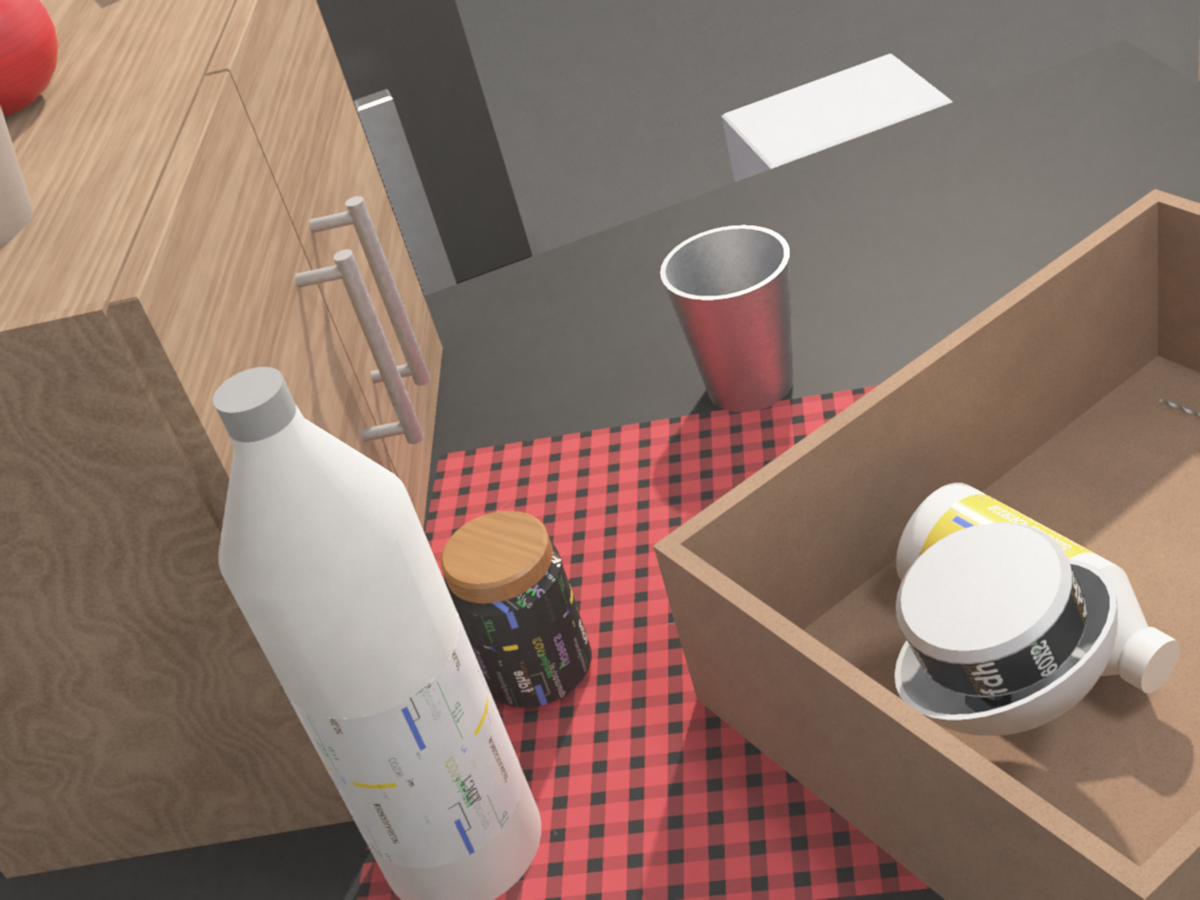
<question>Is it the case that the cup @ <736, 324> is closer to the camera than the jar @ <516, 608>?
A. No
B. Yes</question>
<answer>A. No</answer>
<question>From this vantage point, how far off is the point at <423, 469>?
A. 1047 mm
B. 673 mm
C. 1628 mm
D. 433 mm</question>
<answer>A. 1047 mm</answer>
<question>how far is the bottle @ <370, 650> from the jar @ <516, 608> in real life
A. 168 mm
B. 247 mm</question>
<answer>A. 168 mm</answer>
<question>What is the distance between the camera and the bottle @ <370, 650>?
A. 413 mm
B. 658 mm</question>
<answer>B. 658 mm</answer>
<question>Compute the depth of the point at <1039, 281> in camera coordinates.
A. 611 mm
B. 1245 mm
C. 428 mm
D. 872 mm</question>
<answer>D. 872 mm</answer>
<question>Estimate the distance that separates the cup @ <736, 324> and the can @ <992, 609>.
A. 168 mm
B. 43 mm
C. 85 mm
D. 331 mm</question>
<answer>D. 331 mm</answer>
